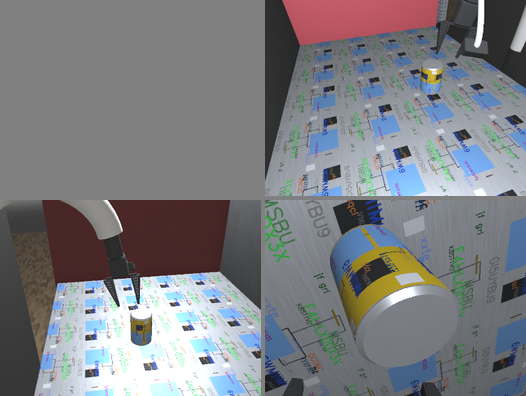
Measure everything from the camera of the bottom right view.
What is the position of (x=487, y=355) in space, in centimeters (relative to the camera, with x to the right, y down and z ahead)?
(14.4, 9.2, 46.0)

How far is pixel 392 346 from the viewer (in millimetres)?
168

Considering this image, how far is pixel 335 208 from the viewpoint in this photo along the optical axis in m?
0.201

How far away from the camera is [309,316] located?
0.870 feet

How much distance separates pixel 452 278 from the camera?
0.314 meters

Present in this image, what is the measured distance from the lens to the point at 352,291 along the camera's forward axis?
0.546ft

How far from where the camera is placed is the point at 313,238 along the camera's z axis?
210mm

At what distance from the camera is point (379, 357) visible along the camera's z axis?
170mm

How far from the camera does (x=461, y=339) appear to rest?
0.403 metres

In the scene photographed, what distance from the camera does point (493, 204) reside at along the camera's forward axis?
0.269 meters
